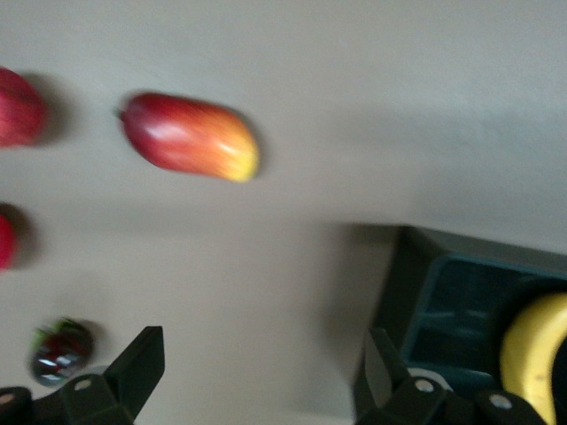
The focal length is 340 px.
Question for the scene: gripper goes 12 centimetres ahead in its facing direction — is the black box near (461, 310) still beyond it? yes
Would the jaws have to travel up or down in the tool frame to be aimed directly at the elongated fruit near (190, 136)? up
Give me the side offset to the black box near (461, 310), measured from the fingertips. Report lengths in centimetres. right: 20.7 centimetres
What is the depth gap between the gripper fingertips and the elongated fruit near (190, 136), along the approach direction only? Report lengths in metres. 0.124 metres
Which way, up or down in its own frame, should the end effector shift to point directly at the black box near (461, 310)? down
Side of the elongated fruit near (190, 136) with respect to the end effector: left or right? left
